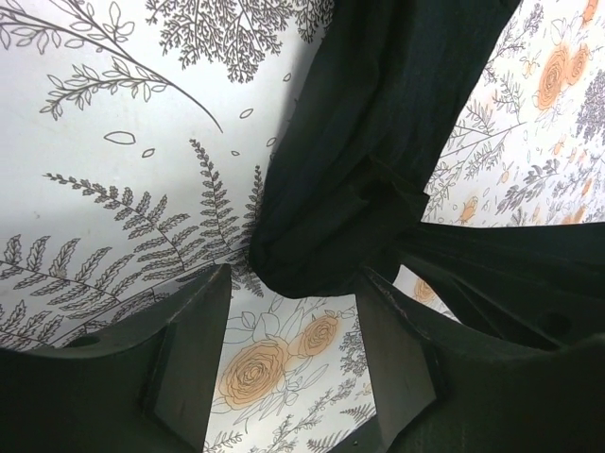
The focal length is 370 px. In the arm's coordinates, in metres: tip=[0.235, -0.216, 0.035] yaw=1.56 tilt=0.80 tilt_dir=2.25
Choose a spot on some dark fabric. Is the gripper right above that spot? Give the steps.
Dark fabric: at (398, 65)
Spot straight below the gripper: (275, 264)
Gap right in the picture ≈ 0.050 m
Gap up in the picture ≈ 0.078 m
Picture right, in the arm's axes = (cos(yaw), sin(yaw)) = (cos(1.56), sin(1.56)) = (0.011, 1.000)
Picture up, in the arm's axes = (-sin(yaw), cos(yaw)) = (-1.000, 0.011)
Move = gap right * picture right + gap up * picture up = 0.050 * (0.011, 1.000) + 0.078 * (-1.000, 0.011) = (-0.077, 0.051) m
Goal = tip + move = (0.235, -0.216) + (-0.077, 0.051) = (0.158, -0.165) m
Length of the move = sqrt((-0.077)^2 + 0.051^2) = 0.092 m
Lined up (within 0.02 m)? 0.092 >= 0.02, so no
